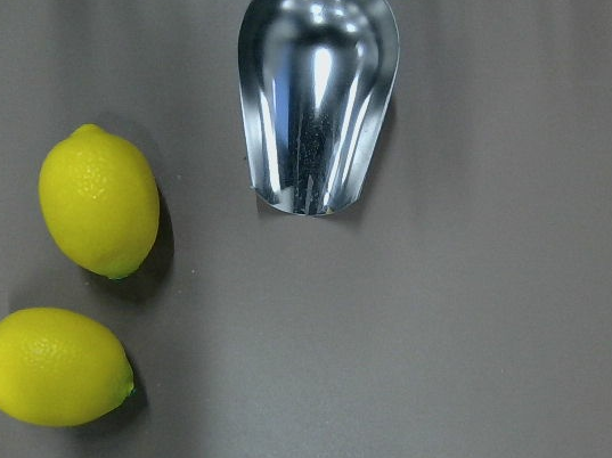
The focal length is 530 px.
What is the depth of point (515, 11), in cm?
35.9
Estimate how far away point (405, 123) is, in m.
0.361
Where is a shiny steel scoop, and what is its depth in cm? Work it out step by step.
Pixel: (317, 41)
Endpoints: (241, 95), (389, 95)
Span in the image = 389 - 241 = 148 px
True span ≈ 9.3 cm
Distance = focal length · true span / span in the image = 530 · 9.3 / 148 = 33.3 cm
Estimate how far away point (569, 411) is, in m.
0.370
